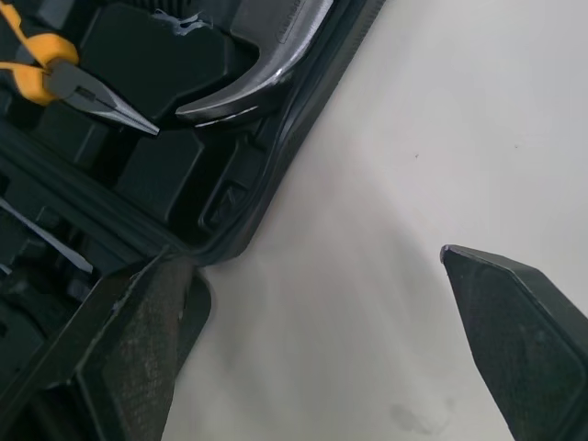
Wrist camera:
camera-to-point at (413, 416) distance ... 14 centimeters
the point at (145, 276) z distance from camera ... 7 centimeters
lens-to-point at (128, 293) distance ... 7 centimeters
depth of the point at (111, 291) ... 7 centimeters
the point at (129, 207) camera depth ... 15 centimeters
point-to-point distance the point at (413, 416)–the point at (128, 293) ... 12 centimeters
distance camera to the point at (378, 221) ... 15 centimeters
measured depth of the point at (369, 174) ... 15 centimeters
